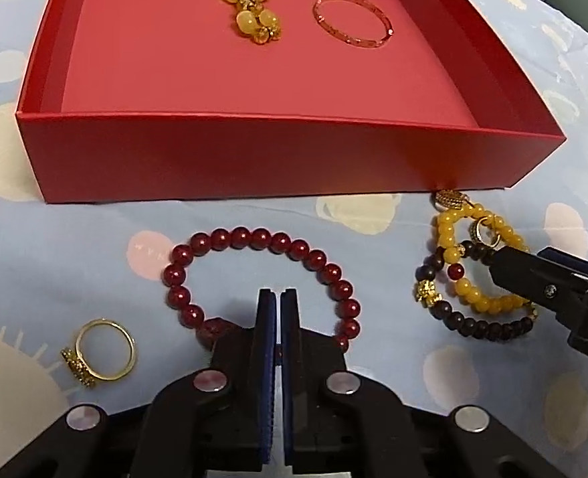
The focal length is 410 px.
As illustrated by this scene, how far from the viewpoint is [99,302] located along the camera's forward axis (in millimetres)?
125

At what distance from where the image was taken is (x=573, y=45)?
439 millimetres

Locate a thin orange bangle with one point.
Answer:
(352, 20)

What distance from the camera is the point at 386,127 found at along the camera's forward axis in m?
0.13

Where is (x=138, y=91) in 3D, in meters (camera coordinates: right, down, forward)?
(-0.069, -0.064, 0.164)

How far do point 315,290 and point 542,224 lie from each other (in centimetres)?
16.2

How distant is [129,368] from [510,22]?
47.5 centimetres

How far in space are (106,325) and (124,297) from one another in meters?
0.01

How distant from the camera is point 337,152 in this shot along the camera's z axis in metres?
0.14

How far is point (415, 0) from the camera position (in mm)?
268

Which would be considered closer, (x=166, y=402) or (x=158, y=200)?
(x=166, y=402)

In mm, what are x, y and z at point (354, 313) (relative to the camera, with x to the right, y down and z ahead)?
(23, 28, 152)

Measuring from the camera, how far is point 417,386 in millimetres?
151

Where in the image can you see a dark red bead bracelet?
(252, 237)

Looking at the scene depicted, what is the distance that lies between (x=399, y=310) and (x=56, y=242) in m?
0.13

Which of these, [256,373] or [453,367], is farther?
[453,367]

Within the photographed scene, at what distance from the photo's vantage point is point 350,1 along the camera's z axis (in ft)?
0.85

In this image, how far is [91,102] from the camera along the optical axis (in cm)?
15.3

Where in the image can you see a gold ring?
(102, 351)

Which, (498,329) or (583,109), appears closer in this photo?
(498,329)

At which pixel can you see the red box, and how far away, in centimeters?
(279, 161), 13.8 centimeters
